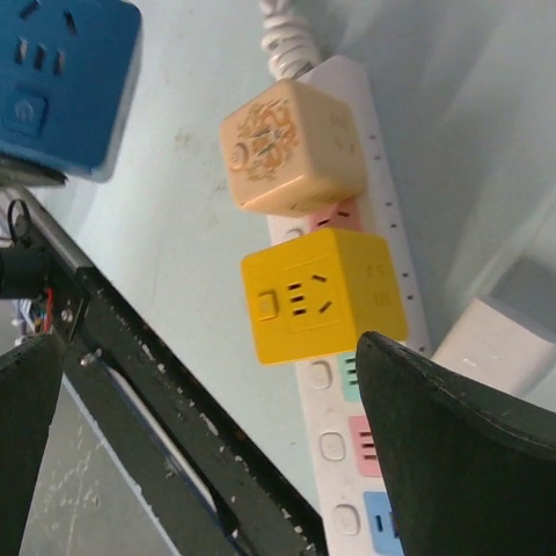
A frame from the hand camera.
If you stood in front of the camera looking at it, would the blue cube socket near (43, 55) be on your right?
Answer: yes
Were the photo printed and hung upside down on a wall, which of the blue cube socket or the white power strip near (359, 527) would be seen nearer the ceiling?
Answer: the white power strip
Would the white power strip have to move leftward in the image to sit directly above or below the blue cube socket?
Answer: yes
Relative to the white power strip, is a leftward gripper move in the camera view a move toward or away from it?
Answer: away from
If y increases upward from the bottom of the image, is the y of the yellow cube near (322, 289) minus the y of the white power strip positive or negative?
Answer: positive
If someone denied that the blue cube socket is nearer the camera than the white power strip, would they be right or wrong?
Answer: wrong
